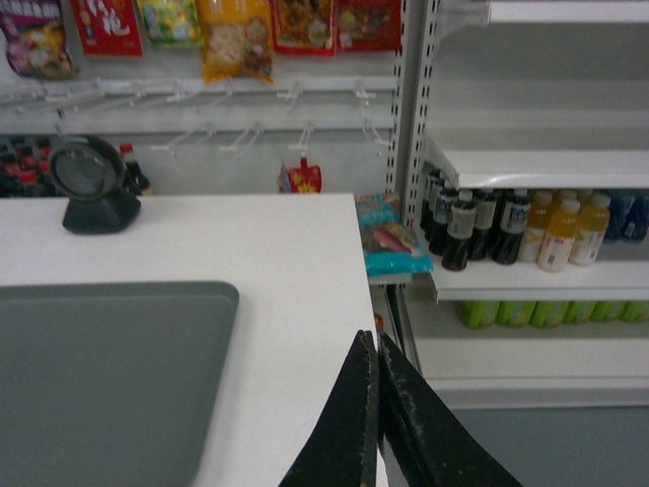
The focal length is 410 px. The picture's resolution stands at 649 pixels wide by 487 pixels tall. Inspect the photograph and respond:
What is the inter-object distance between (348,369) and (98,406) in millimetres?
340

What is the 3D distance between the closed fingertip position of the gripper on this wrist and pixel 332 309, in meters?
0.35

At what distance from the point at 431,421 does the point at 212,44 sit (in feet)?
3.43

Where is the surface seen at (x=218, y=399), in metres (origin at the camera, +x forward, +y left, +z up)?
(0.348, 0.097, -0.127)

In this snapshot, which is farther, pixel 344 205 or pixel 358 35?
pixel 358 35

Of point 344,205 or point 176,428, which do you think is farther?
point 344,205

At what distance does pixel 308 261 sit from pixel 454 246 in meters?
0.57

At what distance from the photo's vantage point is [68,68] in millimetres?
931

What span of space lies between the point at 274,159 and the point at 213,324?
31.09 inches

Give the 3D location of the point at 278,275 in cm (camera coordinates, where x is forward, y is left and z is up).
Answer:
(50.1, 6.5, -3.0)

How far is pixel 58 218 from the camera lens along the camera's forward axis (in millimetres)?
630

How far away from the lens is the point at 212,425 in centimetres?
32.5

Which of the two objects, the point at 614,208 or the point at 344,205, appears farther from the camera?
the point at 614,208

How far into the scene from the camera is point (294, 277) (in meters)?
0.50

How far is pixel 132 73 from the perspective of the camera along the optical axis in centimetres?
99.5

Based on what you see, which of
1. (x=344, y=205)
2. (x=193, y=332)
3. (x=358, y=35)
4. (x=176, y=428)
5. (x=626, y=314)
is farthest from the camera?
(x=626, y=314)

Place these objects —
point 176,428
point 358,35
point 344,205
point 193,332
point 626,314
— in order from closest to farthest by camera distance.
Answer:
point 176,428
point 193,332
point 344,205
point 358,35
point 626,314

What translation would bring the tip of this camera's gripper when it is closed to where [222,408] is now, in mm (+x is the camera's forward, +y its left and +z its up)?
(239, 100, -109)

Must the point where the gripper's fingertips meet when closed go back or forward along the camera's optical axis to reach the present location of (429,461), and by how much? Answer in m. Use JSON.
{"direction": "back", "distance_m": 0.038}

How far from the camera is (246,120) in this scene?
1.07 metres

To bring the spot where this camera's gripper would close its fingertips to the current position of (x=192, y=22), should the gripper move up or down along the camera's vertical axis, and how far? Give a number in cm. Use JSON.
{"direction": "up", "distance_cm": 53.5}

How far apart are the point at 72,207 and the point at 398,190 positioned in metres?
0.86

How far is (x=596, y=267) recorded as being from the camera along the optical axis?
3.425ft

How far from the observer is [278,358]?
0.39m

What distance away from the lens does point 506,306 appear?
1.16 m

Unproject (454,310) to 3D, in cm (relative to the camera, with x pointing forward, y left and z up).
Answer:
(127.2, -38.7, -18.8)

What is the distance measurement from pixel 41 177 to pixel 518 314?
1.26 meters
